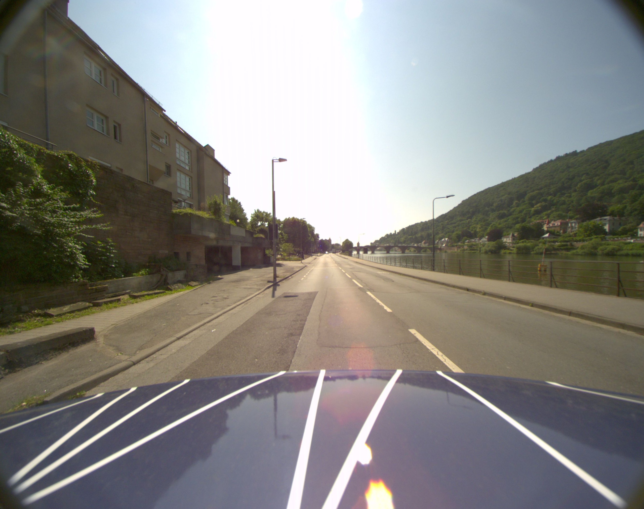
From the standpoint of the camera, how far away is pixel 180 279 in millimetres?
12013

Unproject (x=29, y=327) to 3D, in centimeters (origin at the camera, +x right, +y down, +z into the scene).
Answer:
(-682, 163, 526)

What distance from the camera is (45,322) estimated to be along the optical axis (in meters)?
5.51

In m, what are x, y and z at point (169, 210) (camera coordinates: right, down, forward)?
(-8.53, -2.59, 12.53)

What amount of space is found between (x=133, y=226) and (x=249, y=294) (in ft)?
20.0

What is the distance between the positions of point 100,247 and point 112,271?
3.16ft

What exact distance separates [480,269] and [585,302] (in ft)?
16.9

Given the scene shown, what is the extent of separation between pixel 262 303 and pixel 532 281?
11.2 meters

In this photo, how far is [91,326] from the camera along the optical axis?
18.0 ft

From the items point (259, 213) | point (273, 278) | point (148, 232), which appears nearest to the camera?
point (148, 232)

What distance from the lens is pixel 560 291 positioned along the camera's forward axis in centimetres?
841

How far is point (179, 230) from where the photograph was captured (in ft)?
41.8

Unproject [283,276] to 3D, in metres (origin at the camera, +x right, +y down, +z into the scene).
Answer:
(-3.29, 1.58, 18.56)

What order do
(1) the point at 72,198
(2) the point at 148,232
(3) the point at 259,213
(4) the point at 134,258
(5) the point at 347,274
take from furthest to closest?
(3) the point at 259,213 → (5) the point at 347,274 → (2) the point at 148,232 → (4) the point at 134,258 → (1) the point at 72,198

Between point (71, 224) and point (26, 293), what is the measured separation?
6.56ft

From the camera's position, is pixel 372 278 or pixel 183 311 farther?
pixel 372 278

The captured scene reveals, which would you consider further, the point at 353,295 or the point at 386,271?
the point at 386,271

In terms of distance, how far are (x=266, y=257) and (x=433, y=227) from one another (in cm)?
2406

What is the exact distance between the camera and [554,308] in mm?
7109

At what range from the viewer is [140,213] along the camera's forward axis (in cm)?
1059

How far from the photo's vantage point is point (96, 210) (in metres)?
8.57

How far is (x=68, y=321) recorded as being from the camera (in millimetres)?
5718

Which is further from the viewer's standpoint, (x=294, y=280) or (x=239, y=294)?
(x=294, y=280)
